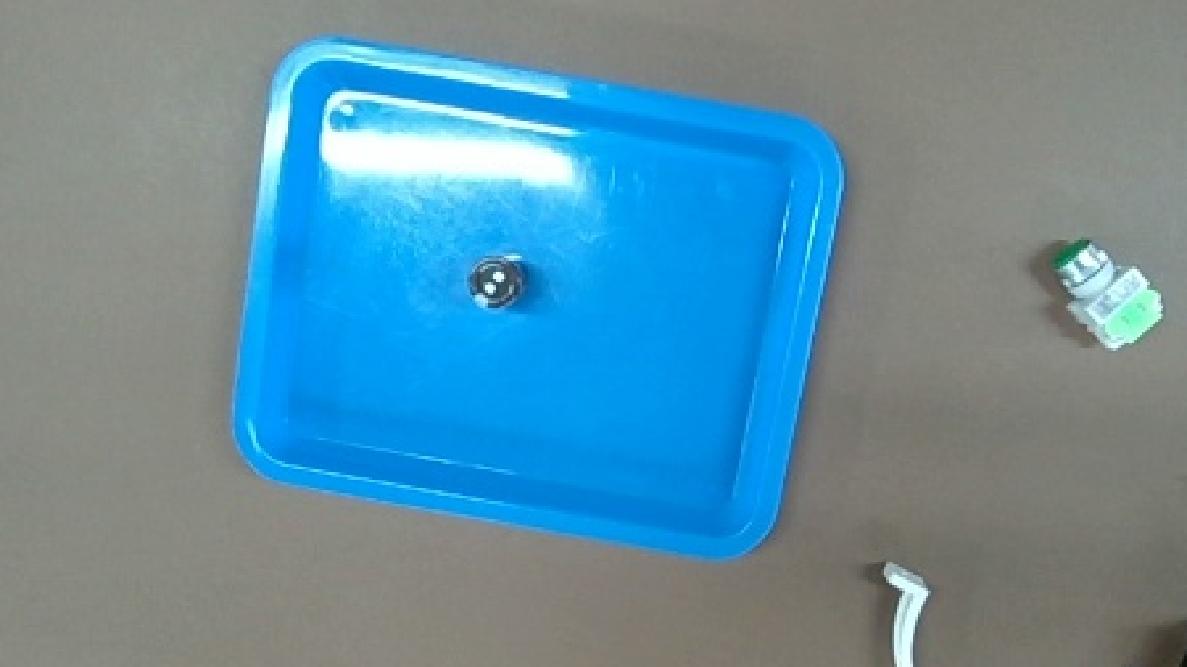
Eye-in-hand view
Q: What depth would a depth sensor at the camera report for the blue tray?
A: Close to 25.0 inches.
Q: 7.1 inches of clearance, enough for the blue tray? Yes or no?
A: No
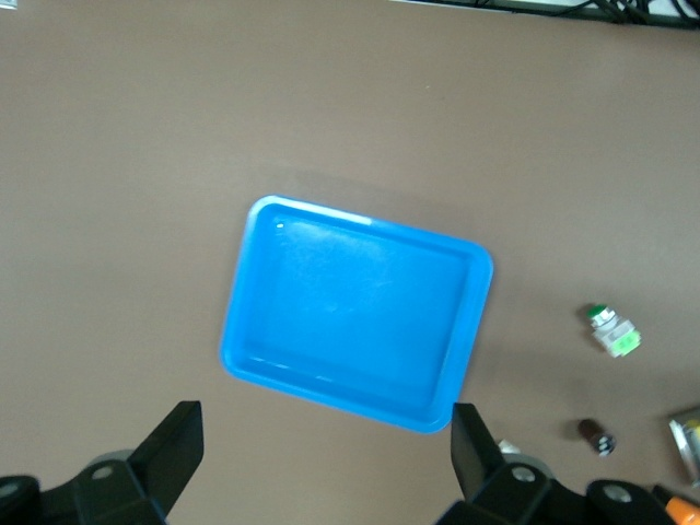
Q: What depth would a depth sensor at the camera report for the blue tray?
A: Close to 23.6 inches.
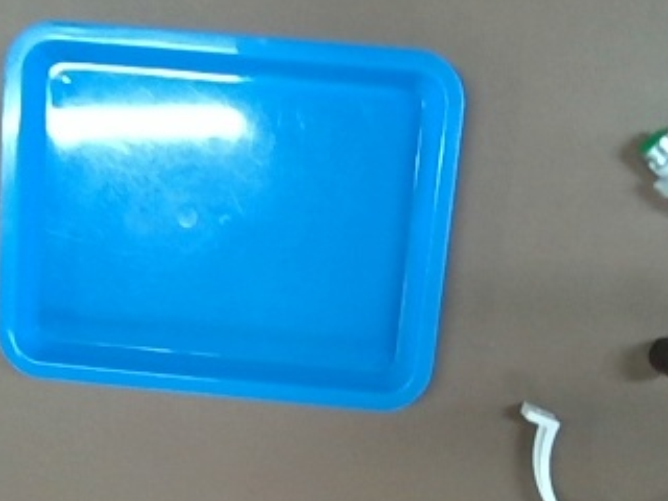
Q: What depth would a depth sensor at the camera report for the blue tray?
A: Close to 24.5 inches.
